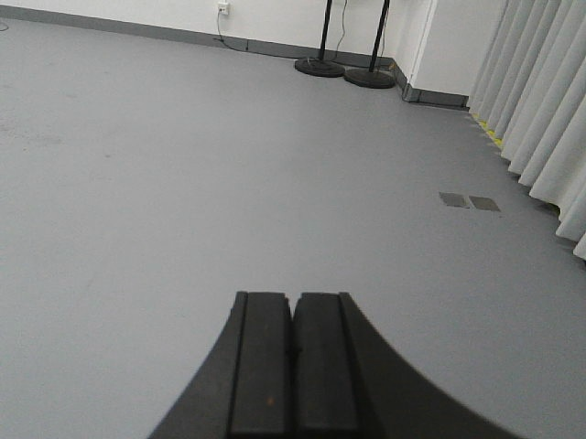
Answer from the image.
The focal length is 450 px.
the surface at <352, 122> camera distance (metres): 2.71
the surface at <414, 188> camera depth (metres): 2.09
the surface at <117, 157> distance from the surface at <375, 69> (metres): 2.38
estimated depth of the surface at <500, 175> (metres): 2.33
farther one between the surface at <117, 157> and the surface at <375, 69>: surface at <375, 69>
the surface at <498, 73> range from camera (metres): 2.71
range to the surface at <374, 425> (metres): 0.08
